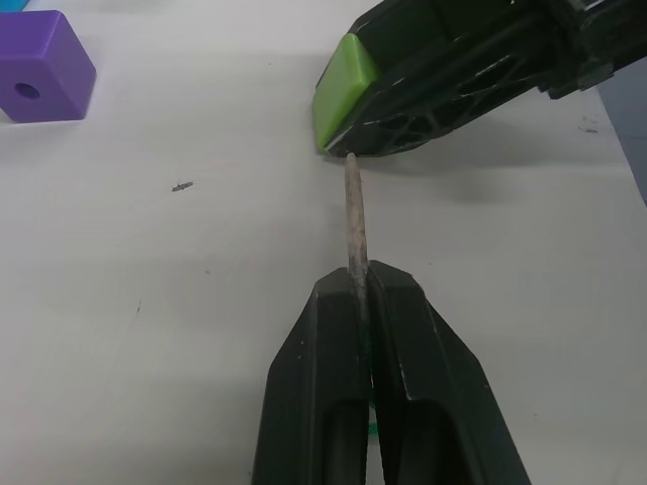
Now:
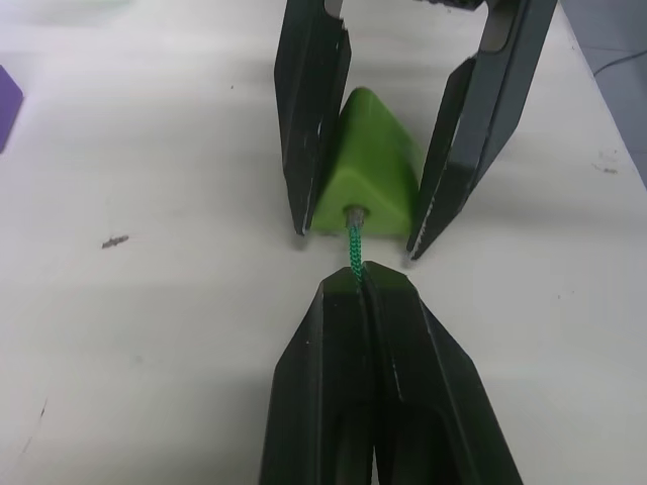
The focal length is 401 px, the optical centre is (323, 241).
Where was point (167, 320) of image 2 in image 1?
[227, 243]
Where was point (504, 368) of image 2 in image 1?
[495, 280]
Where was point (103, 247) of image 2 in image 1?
[173, 190]
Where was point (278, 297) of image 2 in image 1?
[314, 227]
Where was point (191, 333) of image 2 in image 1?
[247, 253]
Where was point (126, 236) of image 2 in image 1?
[191, 183]
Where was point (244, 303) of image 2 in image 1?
[287, 231]
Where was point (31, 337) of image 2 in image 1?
[123, 255]
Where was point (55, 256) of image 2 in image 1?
[135, 196]
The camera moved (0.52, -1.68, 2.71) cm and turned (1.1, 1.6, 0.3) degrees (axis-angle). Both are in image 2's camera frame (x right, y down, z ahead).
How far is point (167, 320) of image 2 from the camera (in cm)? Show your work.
Same point in image 1: (227, 243)
Lens distortion: small
Without the rotation = (227, 243) rotated by (-1.1, -1.6, -0.3) degrees = (215, 251)
Shift in y = 251 − 320 = -69 px
Pixels from centre = 251 − 241 = 10 px
Depth = (focal length × move down − pixels from centre × move ahead) / shift = (401 × (-1.68) − 10 × 2.71) / (-69) = (-673.68 − 27.1) / (-69) = -700.78 / (-69) = 10.2 cm
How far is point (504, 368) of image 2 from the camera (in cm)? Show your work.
Same point in image 1: (495, 280)
Lens distortion: small
Without the rotation = (495, 280) rotated by (-1.1, -1.6, -0.3) degrees = (482, 286)
Shift in y = 286 − 368 = -82 px
Pixels from centre = 286 − 241 = 45 px
Depth = (focal length × move down − pixels from centre × move ahead) / shift = (401 × (-1.68) − 45 × 2.71) / (-82) = (-673.68 − 121.95) / (-82) = -795.63 / (-82) = 9.7 cm
